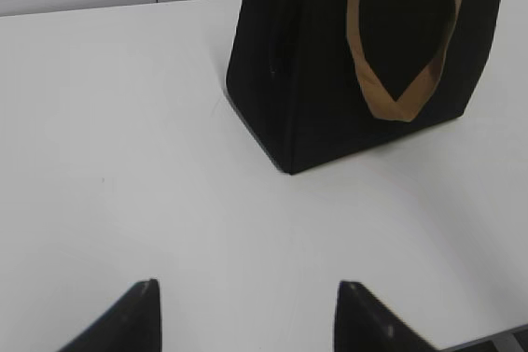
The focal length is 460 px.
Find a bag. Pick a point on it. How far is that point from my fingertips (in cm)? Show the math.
Where the fingertips would meet: at (249, 327), depth ≈ 12.0 cm
Bag: at (313, 87), depth ≈ 41.4 cm
Ahead = object depth − fingertip depth = 41.4 − 12.0 = 29.4 cm
Right of the fingertips ≈ 6.5 cm
Down from the fingertips ≈ -12.9 cm
Straight-line distance = √(ahead² + right² + down²) = √(29.4² + 6.5² + (-12.9)²) = 32.8 cm
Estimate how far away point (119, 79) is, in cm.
55.7
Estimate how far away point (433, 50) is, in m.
0.45
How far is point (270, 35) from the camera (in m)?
0.42
